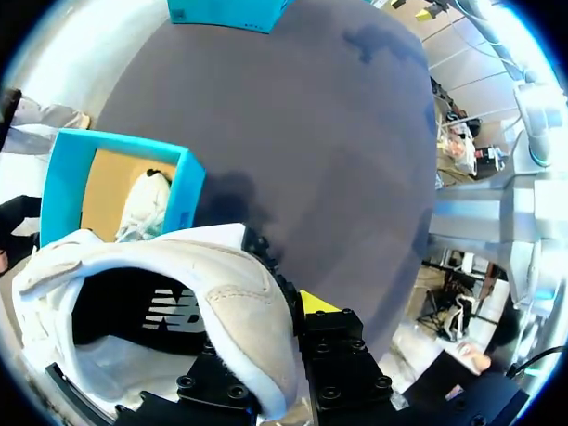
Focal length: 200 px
Question: From this vantage point, how far off is the white shoe at (241,306)?
A. 3.2 cm B. 6.9 cm
Answer: B

Question: Depth reading at the spot at pixel (148,86)?
A. 16.6 cm B. 29.6 cm
Answer: B

Question: Work out how far the spot at pixel (232,152) is from the camera's viewpoint.
A. 17.1 cm B. 35.5 cm
Answer: B

Question: distance from camera to the spot at pixel (348,229)?
A. 68.3 cm B. 42.1 cm
Answer: B

Question: Measure the white shoe at (241,306) to the spot at pixel (148,86), straight line.
A. 33.8 cm B. 23.2 cm C. 15.9 cm D. 49.3 cm
Answer: D

